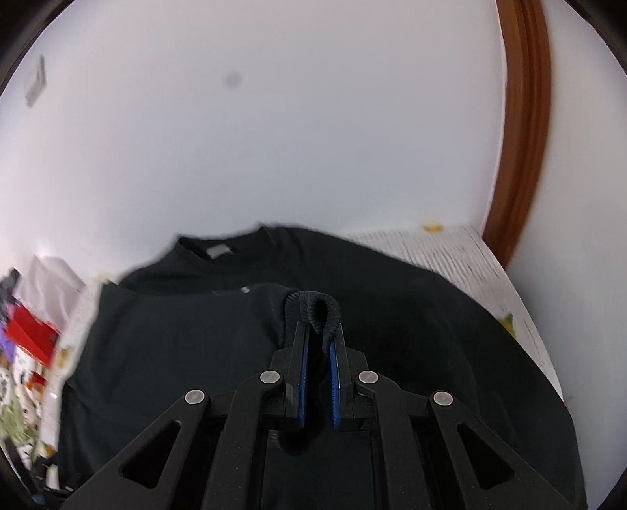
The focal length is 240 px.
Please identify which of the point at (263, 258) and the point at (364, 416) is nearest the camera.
point at (364, 416)
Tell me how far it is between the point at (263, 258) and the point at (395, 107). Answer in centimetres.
28.3
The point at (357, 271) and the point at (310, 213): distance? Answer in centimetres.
13.8
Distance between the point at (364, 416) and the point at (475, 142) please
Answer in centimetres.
39.7
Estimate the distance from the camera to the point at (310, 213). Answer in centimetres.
38.8
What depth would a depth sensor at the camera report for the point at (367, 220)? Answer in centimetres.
39.2
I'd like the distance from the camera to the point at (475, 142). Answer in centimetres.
28.8
